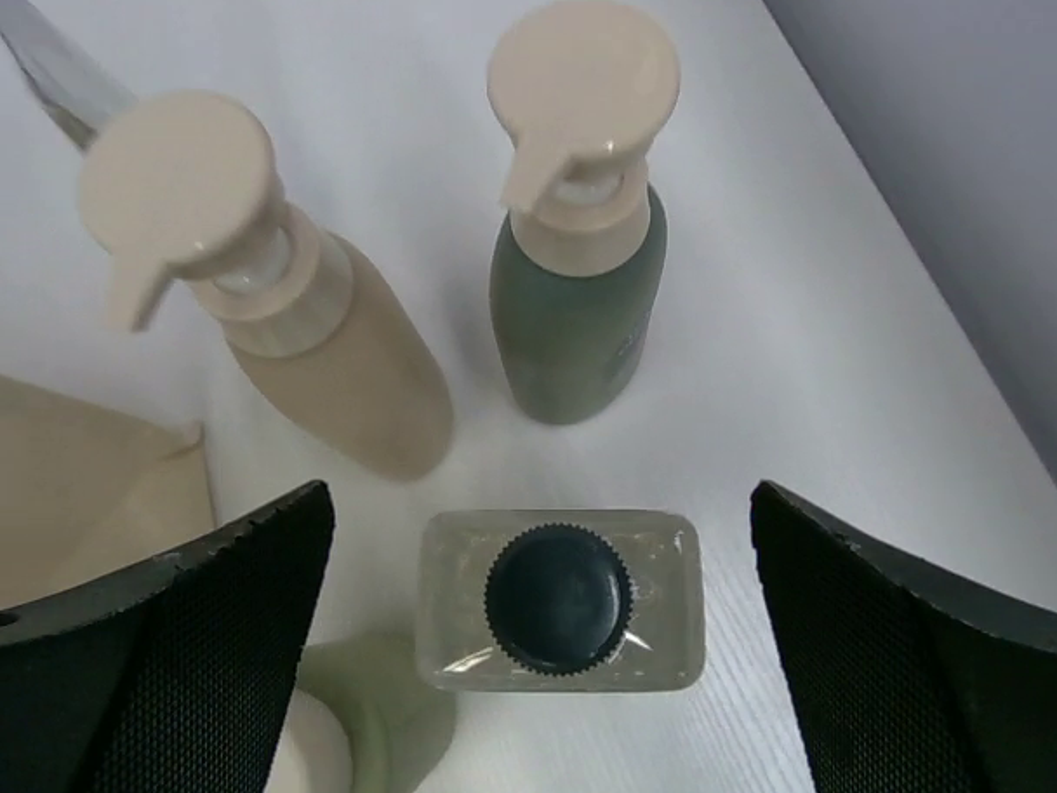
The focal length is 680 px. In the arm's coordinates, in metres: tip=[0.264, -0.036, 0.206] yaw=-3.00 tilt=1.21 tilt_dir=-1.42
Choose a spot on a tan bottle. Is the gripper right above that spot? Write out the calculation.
Tan bottle: pixel (183, 195)
Spot straight below the gripper: (544, 512)
Error right in the picture ~ -0.084 m
Error up in the picture ~ 0.069 m
Picture right, in the arm's axes = (cos(yaw), sin(yaw)) = (cos(-3.00), sin(-3.00)) = (-0.990, -0.141)
Picture up, in the arm's axes = (-sin(yaw), cos(yaw)) = (0.141, -0.990)
Move = error right * picture right + error up * picture up = -0.084 * (-0.990, -0.141) + 0.069 * (0.141, -0.990) = (0.093, -0.056) m
Goal = tip + move = (0.264, -0.036) + (0.093, -0.056) = (0.357, -0.092) m
Length of the move = sqrt(0.093**2 + (-0.056)**2) = 0.109 m
Lined up (within 0.02 m)? 0.109 >= 0.02, so no
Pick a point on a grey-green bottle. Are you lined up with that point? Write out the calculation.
Grey-green bottle: pixel (585, 72)
Spot straight below the gripper: (544, 512)
Error right in the picture ~ 0.011 m
Error up in the picture ~ 0.098 m
Picture right, in the arm's axes = (cos(yaw), sin(yaw)) = (cos(-3.00), sin(-3.00)) = (-0.990, -0.141)
Picture up, in the arm's axes = (-sin(yaw), cos(yaw)) = (0.141, -0.990)
Move = error right * picture right + error up * picture up = 0.011 * (-0.990, -0.141) + 0.098 * (0.141, -0.990) = (0.003, -0.099) m
Goal = tip + move = (0.264, -0.036) + (0.003, -0.099) = (0.267, -0.135) m
Length of the move = sqrt(0.003**2 + (-0.099)**2) = 0.099 m
Lined up (within 0.02 m)? 0.099 >= 0.02, so no
